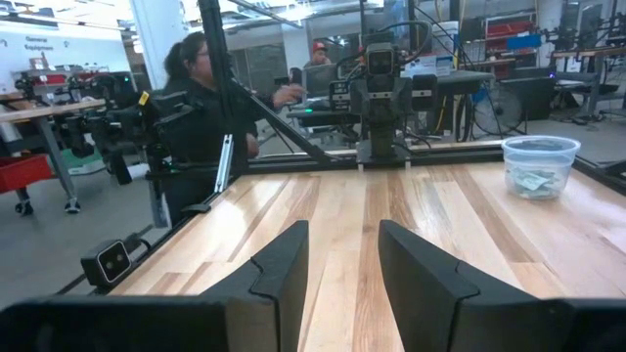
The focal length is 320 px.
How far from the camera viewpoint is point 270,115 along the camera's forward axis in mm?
780

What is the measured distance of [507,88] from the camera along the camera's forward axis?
11.486 feet

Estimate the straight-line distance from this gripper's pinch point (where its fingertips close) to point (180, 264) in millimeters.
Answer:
418

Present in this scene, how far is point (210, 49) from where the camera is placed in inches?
28.76

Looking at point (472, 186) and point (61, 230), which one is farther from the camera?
point (61, 230)

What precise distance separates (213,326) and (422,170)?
2.359 feet

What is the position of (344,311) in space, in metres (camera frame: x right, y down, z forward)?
(0.033, 0.142, 0.336)

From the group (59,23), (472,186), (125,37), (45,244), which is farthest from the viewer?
(125,37)

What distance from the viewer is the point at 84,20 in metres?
3.984

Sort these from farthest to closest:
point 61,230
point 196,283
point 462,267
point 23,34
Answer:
point 23,34 > point 61,230 > point 196,283 > point 462,267

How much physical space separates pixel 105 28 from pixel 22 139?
223.5 cm

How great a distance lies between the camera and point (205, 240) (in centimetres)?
52.0

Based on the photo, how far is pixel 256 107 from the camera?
0.782 meters

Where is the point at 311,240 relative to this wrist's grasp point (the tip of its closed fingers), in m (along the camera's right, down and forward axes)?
(-0.014, 0.076, 0.373)

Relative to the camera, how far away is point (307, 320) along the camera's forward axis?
0.330 meters

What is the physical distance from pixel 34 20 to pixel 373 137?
470.3cm

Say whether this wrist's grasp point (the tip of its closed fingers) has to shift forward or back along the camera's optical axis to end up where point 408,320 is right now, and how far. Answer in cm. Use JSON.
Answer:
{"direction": "back", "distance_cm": 2.8}

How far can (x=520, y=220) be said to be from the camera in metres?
0.460

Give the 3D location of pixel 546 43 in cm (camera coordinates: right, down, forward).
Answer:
(276.2, -159.8, 373.3)

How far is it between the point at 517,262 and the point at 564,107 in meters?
4.435

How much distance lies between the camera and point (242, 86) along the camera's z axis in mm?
777

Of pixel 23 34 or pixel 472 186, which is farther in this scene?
pixel 23 34

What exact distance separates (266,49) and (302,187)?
4.308 m

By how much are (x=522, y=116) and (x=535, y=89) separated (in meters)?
0.354

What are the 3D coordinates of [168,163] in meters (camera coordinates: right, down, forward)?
(-0.410, -0.039, 0.891)

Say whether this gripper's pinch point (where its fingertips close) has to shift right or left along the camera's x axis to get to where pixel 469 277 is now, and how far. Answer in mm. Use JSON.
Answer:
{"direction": "right", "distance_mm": 22}

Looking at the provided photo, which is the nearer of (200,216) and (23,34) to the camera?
(200,216)
